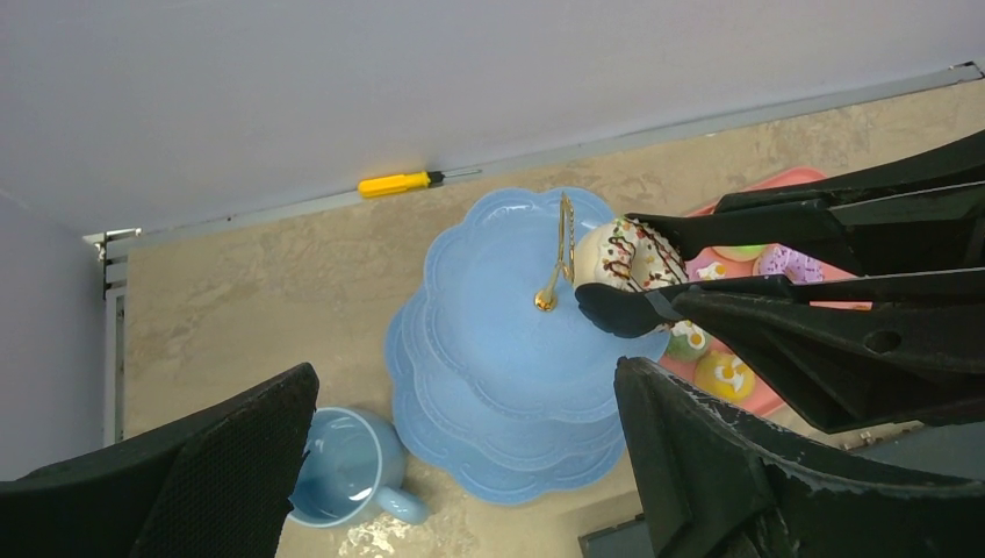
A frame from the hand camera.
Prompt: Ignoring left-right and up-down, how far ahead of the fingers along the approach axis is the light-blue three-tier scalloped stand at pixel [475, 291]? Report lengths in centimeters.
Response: 13.1 cm

